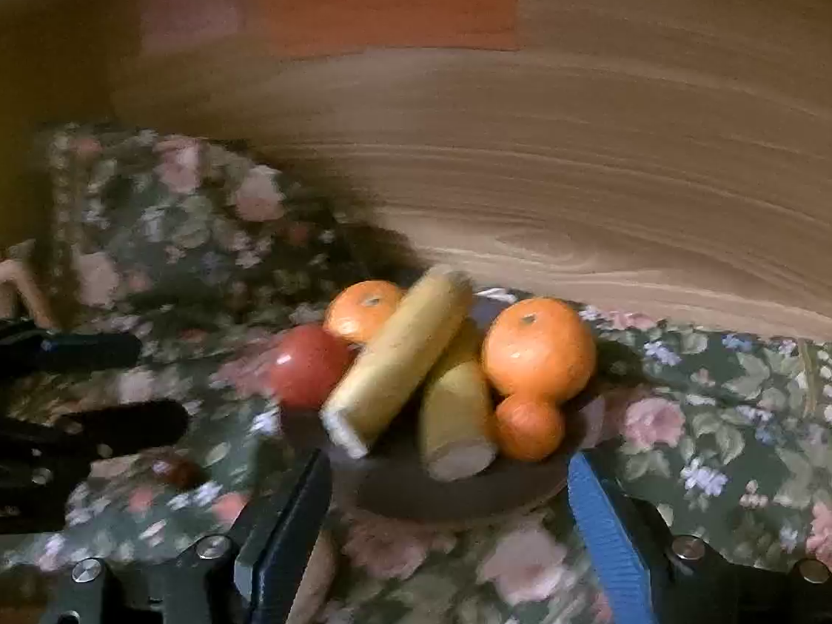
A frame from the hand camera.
Query: What distance separates the apple at column 306, row 365 from the camera, in cm? Format: JSON
Result: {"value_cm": 23.8}
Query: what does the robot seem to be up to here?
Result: it seems to be reaching toward a dark plate of fruit, maybe to pick something up or put something down.
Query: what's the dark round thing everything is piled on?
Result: a plate or shallow dish
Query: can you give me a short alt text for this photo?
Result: a robot gripper in front of a dark plate of colourful fruit on a flowery cloth, with a wood-grain panel behind.
